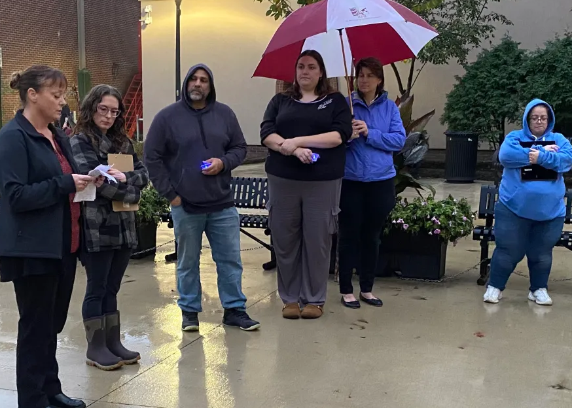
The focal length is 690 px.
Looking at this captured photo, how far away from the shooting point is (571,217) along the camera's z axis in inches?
244

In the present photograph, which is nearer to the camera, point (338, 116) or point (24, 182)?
point (24, 182)

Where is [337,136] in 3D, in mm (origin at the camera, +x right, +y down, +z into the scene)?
(360, -470, 4853)

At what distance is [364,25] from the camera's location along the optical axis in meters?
5.07

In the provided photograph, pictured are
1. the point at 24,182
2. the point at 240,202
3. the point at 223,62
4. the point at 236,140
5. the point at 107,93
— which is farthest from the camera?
the point at 223,62

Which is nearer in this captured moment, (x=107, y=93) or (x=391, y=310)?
(x=107, y=93)

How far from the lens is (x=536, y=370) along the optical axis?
162 inches

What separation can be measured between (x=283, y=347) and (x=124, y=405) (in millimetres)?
1242

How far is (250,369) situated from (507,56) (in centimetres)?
1180

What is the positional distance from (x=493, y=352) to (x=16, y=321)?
11.0 feet

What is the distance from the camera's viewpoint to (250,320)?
4.91 metres

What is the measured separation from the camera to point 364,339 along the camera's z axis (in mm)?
4693

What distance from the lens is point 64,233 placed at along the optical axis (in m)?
3.31

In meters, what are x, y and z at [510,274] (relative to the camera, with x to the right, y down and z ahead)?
(1.92, 0.60, 5.91)

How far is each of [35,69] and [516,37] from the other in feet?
48.3

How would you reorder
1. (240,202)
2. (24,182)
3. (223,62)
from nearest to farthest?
(24,182)
(240,202)
(223,62)

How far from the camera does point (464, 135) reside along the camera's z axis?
14.1 m

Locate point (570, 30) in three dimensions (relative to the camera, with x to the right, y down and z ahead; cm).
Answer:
(636, -388, 1557)

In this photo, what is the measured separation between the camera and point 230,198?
4.81 m

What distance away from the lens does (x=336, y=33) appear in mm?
5562

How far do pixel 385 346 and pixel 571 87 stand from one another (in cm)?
1061

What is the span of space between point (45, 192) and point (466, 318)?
10.9 feet

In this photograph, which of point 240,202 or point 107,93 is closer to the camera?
point 107,93
